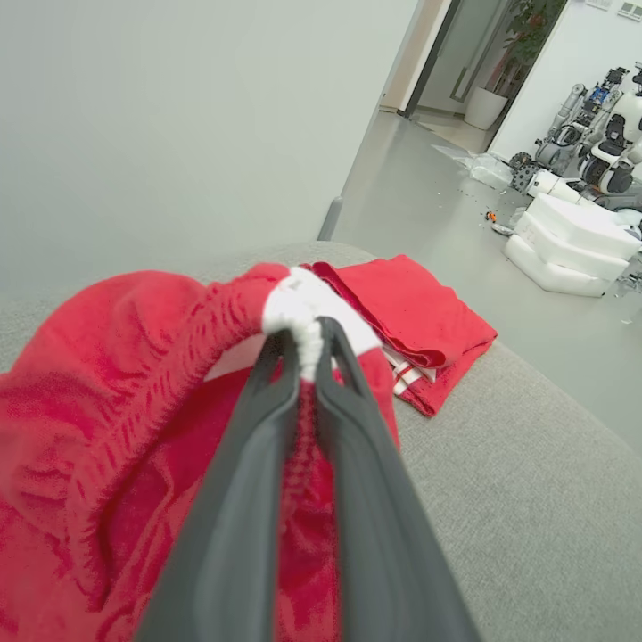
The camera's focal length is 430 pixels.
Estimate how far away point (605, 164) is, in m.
2.241
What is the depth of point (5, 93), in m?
0.488
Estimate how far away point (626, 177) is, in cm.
219.4
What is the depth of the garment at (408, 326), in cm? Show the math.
Real span ≈ 15.0 cm
Opposite edges: (347, 266), (461, 377)
Span in the image = sqrt((461 - 347)^2 + (377 - 266)^2) = 159 px
Distance from the camera = focal length * real span / span in the image = 430 * 15.0 / 159 = 40.6 cm
